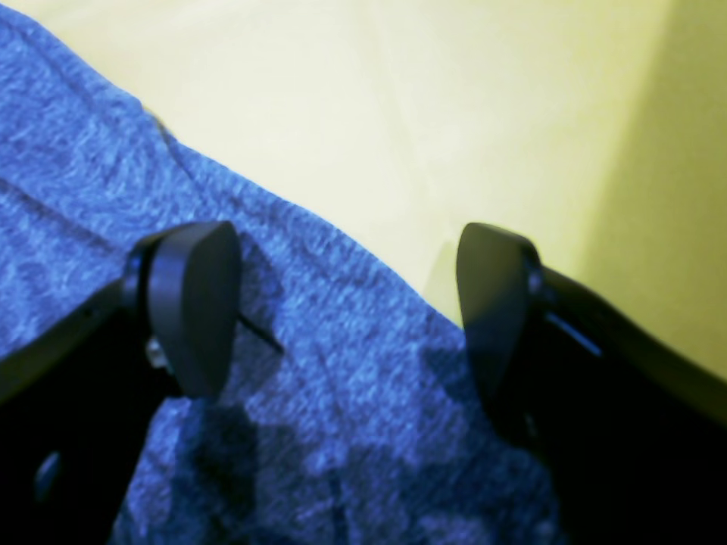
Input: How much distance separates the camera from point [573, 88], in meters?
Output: 0.127
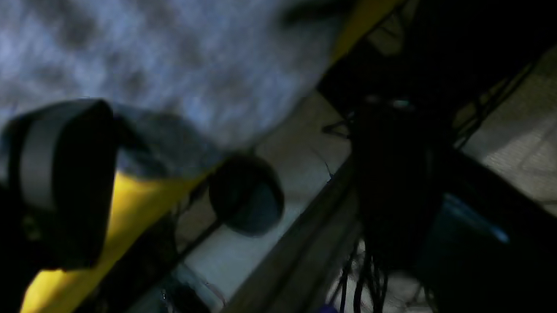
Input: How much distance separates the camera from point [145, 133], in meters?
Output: 0.110
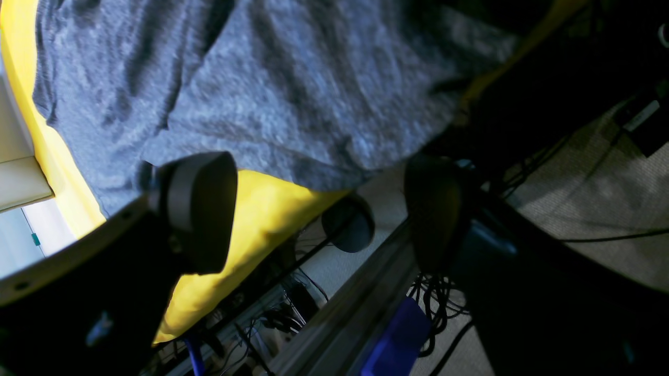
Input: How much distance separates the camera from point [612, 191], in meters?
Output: 0.618
